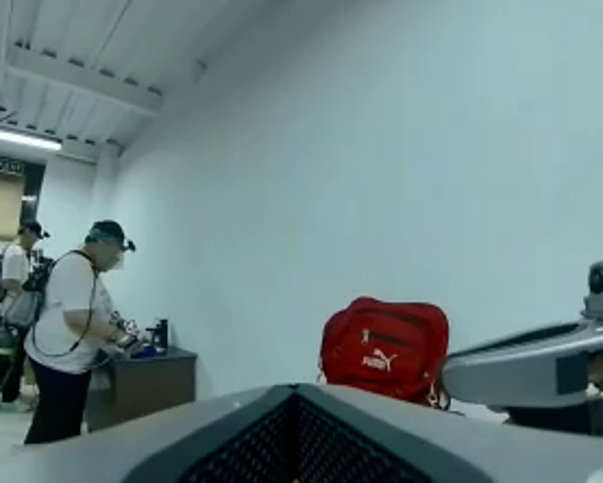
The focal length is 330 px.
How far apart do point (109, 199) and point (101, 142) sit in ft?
2.473

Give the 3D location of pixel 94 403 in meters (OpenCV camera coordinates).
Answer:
(-1.251, 1.011, 1.681)

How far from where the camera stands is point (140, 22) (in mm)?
1855

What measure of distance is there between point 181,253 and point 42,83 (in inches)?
85.88

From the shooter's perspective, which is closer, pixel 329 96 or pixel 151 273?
pixel 329 96

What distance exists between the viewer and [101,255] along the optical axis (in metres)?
1.643

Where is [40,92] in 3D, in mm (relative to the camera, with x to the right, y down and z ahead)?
(-2444, -1405, 2383)

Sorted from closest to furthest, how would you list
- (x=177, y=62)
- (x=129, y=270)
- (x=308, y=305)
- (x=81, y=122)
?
(x=308, y=305) → (x=177, y=62) → (x=129, y=270) → (x=81, y=122)

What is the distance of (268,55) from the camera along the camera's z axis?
1.695m

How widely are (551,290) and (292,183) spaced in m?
1.046

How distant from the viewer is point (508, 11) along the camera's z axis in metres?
0.862

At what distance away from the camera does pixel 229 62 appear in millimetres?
1978

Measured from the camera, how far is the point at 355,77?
126.7cm

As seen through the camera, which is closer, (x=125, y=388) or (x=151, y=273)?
(x=125, y=388)

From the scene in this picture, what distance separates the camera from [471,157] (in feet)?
3.075

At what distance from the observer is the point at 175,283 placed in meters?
2.029

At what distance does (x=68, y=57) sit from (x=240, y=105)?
1661 millimetres

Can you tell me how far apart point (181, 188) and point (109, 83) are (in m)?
1.280

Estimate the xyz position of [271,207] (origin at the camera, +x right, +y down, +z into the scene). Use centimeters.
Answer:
(-14.1, -15.7, 150.8)

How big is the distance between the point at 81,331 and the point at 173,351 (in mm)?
583

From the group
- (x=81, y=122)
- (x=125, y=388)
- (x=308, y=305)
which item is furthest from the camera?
(x=81, y=122)

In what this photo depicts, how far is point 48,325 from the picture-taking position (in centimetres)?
133.4

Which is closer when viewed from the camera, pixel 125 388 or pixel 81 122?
pixel 125 388
